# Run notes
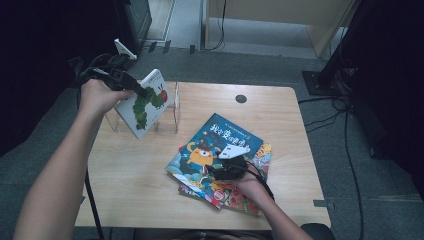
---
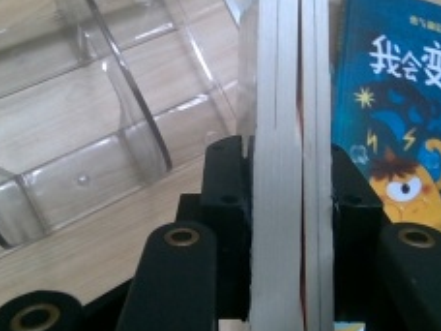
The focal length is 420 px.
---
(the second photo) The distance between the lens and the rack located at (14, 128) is 30 cm.
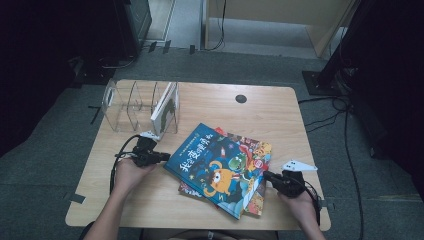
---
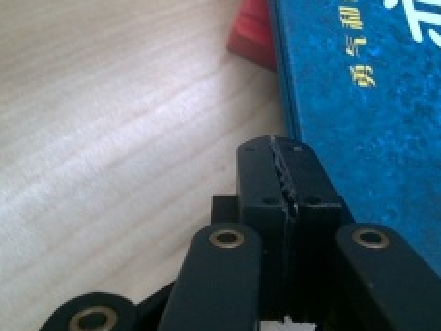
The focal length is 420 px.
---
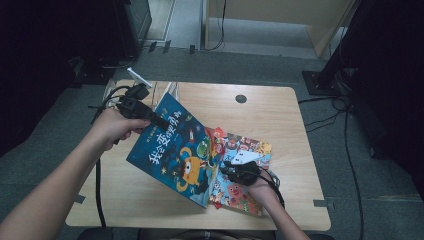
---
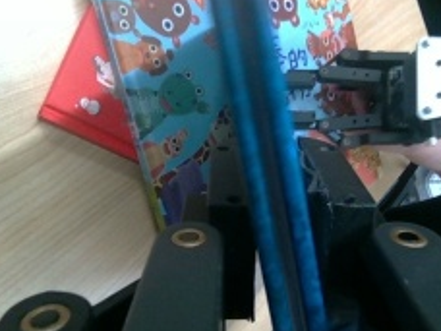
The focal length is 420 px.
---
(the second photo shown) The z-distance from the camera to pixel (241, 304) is 8 cm.
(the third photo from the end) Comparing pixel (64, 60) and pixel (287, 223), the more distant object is pixel (64, 60).
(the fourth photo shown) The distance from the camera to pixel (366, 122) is 10 cm.
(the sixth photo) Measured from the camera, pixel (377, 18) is 49 cm away.
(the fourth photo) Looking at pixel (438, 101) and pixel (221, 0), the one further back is pixel (221, 0).
